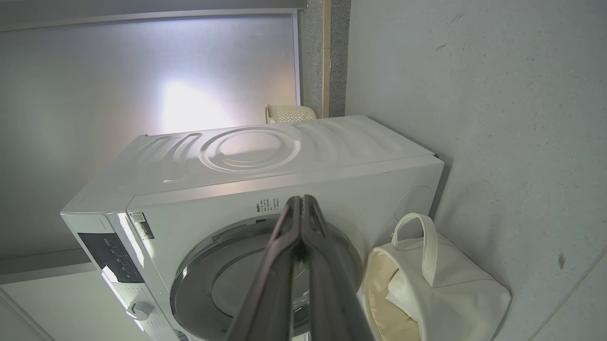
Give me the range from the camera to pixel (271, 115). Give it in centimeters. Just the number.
109.1

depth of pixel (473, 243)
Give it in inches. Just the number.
20.7

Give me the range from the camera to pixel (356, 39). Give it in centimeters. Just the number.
95.3

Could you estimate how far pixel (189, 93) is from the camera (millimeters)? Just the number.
1196

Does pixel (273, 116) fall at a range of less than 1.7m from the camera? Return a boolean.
true

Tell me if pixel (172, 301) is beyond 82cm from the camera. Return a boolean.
false

